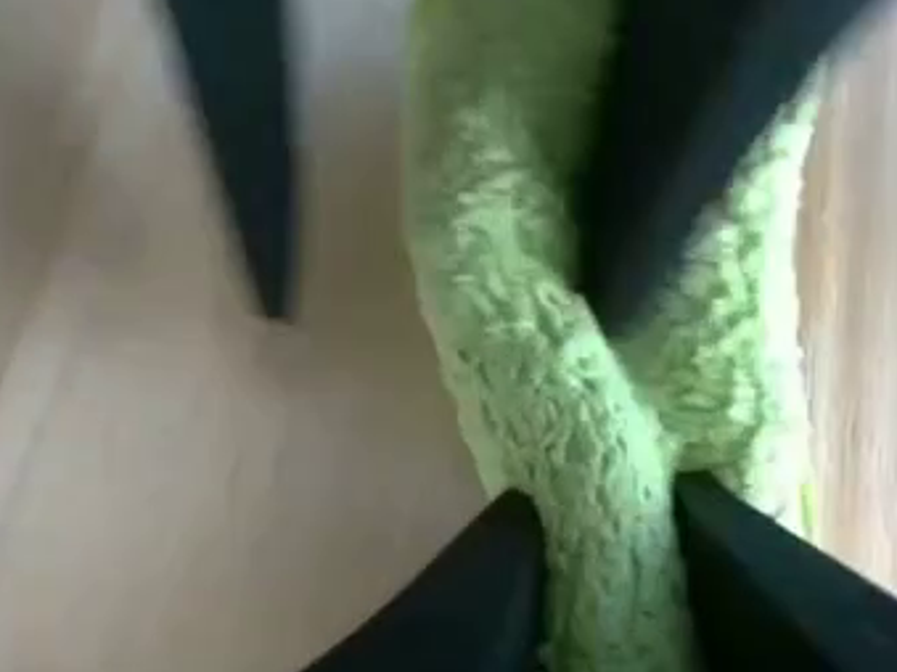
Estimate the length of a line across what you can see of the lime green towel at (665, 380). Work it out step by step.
True size: about 4.6 cm
Opposite edges: (445, 380), (800, 380)
Apparent size = 800 - 445 = 355 px
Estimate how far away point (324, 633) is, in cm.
10.8
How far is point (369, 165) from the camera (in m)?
0.123
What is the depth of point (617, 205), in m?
0.099
